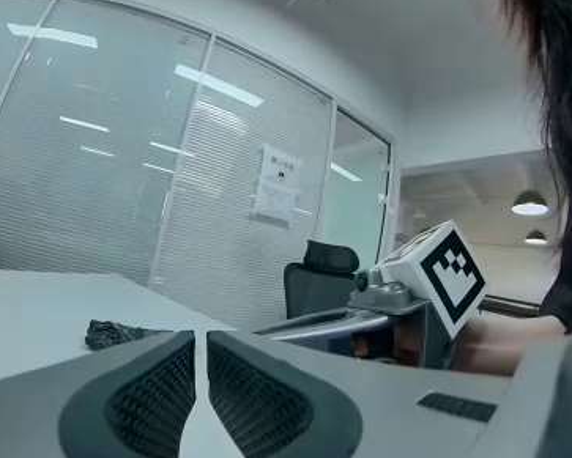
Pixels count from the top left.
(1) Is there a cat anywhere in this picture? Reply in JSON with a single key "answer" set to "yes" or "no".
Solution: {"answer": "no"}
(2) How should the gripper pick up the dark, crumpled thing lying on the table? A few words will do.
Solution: Close the jaws gently around it.
(3) Distance from the spot near (118, 334) to pixel (227, 125)? Report lengths in centimetres. Roughly is fine. Leave out the unit.
Solution: 129
(4) How much distance separates the camera from the spot near (118, 334)? Report lengths in centimetres. Roughly is fine. Leave out the unit.
Solution: 39
(5) Is pixel (227, 125) nearer to the camera than pixel (76, 350), or the other way round?
Solution: pixel (76, 350)
(6) Please verify whether the lens is less than 9.3 cm from pixel (366, 325).
Solution: no
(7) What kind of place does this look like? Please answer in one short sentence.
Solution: It looks like an office with glass partition walls and blinds.
